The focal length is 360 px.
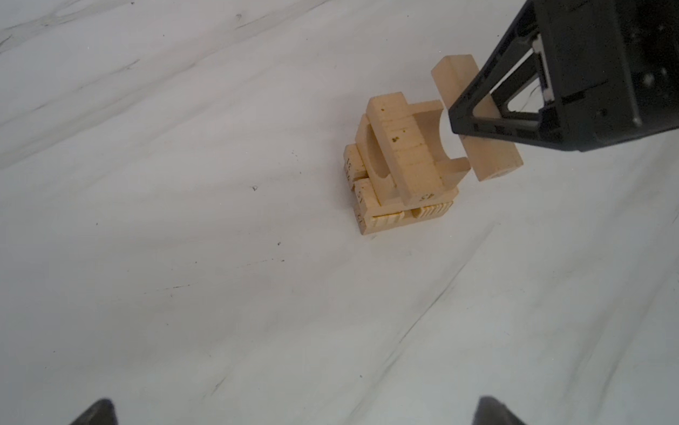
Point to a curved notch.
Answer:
[429,128]

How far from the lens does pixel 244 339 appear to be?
261mm

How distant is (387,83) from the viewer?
386 millimetres

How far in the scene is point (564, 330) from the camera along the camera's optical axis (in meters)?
0.310

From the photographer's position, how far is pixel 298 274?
0.289m

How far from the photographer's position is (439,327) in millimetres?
292

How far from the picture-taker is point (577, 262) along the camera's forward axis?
33.8 cm

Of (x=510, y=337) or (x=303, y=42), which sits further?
(x=303, y=42)

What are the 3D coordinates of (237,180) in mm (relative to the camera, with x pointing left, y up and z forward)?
(91, 27, 312)

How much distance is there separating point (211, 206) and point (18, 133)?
186 mm

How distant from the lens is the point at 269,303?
275 millimetres

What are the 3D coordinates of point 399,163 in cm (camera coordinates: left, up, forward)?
(-3.7, 3.0, 24.0)

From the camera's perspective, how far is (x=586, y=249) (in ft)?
1.129

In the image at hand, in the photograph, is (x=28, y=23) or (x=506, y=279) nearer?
(x=506, y=279)

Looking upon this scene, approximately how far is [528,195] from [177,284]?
316 millimetres

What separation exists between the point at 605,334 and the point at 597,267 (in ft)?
0.173

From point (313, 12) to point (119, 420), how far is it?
40.6 cm

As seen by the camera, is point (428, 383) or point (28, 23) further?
point (28, 23)
